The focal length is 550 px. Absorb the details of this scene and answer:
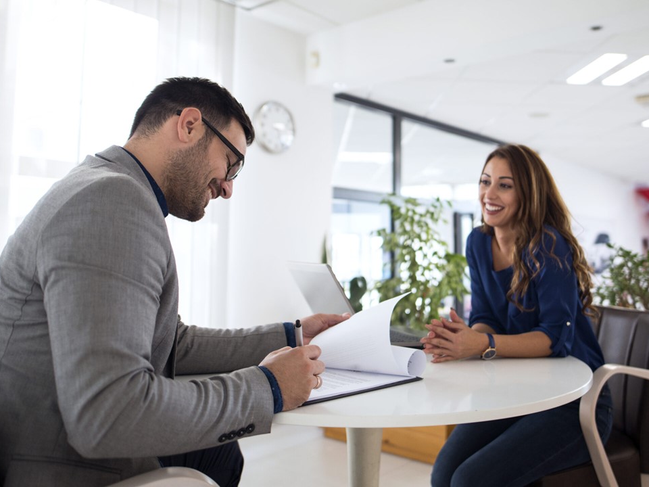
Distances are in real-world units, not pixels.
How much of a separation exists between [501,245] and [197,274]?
80.7 inches

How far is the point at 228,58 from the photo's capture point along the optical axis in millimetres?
3729

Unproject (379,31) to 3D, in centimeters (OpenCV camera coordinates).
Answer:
(39, -150, 392)

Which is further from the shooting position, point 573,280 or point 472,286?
point 472,286

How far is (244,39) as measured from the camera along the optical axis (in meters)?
3.83

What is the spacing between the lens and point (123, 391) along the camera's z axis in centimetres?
78

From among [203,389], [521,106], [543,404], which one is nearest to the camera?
[203,389]

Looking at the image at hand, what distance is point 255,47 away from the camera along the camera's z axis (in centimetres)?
389

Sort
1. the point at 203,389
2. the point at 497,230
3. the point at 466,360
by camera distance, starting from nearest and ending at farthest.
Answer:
the point at 203,389
the point at 466,360
the point at 497,230

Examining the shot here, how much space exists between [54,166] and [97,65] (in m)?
0.61

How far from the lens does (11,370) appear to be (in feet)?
3.04

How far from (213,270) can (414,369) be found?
96.5 inches

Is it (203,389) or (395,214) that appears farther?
(395,214)

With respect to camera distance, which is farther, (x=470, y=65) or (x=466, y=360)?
(x=470, y=65)

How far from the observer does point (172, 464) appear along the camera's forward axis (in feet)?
4.67

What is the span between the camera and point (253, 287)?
3869mm

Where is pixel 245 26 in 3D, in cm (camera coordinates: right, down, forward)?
(-55, -151, 382)

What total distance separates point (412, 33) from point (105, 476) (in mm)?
3517

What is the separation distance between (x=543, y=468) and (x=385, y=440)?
6.92 feet

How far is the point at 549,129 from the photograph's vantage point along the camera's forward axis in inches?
268

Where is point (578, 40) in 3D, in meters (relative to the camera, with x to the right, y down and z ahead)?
(1.80, -1.44, 3.99)

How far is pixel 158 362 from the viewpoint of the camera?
3.56ft

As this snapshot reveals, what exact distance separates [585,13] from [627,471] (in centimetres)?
249
